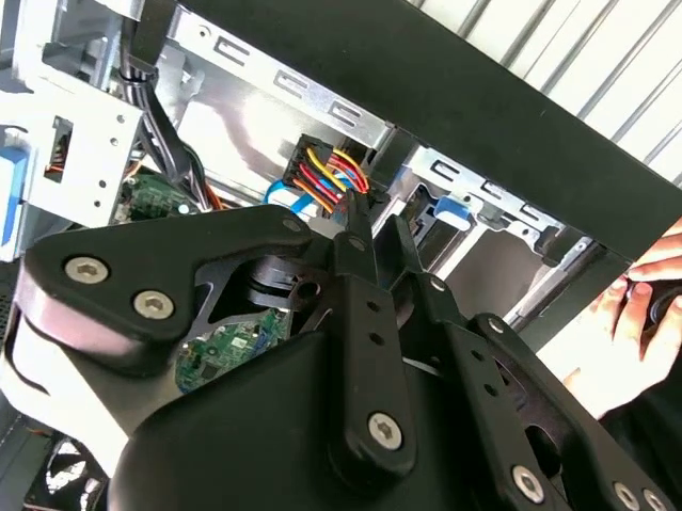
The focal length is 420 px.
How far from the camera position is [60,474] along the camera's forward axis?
345mm

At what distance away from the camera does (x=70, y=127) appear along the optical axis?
0.545ft

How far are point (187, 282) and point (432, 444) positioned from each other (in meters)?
0.054

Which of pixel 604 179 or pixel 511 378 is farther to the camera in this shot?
pixel 604 179

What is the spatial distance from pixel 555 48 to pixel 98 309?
346 millimetres

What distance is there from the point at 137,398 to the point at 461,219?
15.4 cm

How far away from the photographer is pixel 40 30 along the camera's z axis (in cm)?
14.3

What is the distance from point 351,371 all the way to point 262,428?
0.018m

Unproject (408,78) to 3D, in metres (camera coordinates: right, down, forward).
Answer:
(0.023, -0.062, 0.147)

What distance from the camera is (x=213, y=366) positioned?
0.440 m

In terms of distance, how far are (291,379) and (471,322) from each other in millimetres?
65

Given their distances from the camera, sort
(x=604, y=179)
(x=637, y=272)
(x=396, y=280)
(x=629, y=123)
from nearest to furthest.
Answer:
(x=396, y=280) → (x=604, y=179) → (x=629, y=123) → (x=637, y=272)

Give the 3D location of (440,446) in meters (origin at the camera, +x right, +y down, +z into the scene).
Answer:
(0.018, 0.035, 0.077)

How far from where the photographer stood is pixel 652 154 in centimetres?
35.1

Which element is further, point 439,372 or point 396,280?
point 396,280

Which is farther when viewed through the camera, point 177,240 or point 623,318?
point 623,318

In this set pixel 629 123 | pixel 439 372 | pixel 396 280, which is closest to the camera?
pixel 439 372

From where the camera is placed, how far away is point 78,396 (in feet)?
0.222

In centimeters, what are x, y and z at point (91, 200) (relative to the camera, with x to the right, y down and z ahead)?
(-10.5, -2.3, 17.6)

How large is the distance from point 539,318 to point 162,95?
246 millimetres

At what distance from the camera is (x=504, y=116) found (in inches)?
6.09

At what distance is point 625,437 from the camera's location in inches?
23.61

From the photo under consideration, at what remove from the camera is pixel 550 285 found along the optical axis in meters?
0.206
